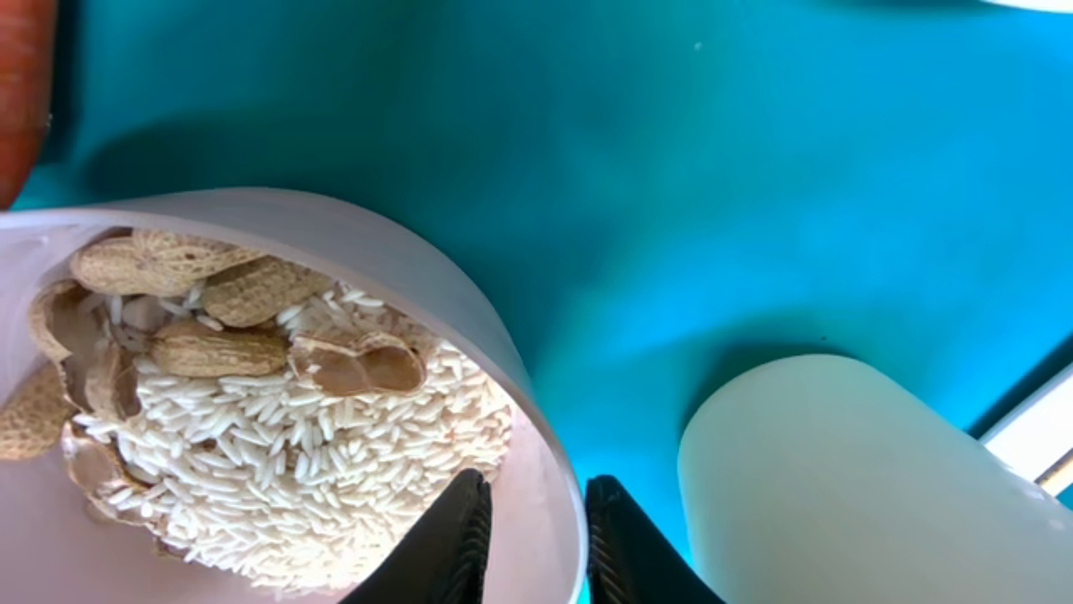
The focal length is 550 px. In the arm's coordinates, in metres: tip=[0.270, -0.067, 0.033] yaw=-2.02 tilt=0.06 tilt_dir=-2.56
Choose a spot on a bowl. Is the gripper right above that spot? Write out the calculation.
Bowl: pixel (72, 559)
Spot straight below the gripper: (527, 373)
Offset right in the picture ~ -0.096 m
Offset up in the picture ~ -0.025 m
Picture right, in the arm's axes = (cos(yaw), sin(yaw)) = (cos(-2.02), sin(-2.02)) = (-0.434, -0.901)
Picture up, in the arm's axes = (-sin(yaw), cos(yaw)) = (0.901, -0.434)
Move = offset right * picture right + offset up * picture up = -0.096 * (-0.434, -0.901) + (-0.025) * (0.901, -0.434) = (0.019, 0.097) m
Target = tip + move = (0.270, -0.067) + (0.019, 0.097) = (0.289, 0.030) m
Length of the move = sqrt(0.019**2 + 0.097**2) = 0.099 m
Lined up (within 0.02 m)? 0.099 >= 0.02, so no
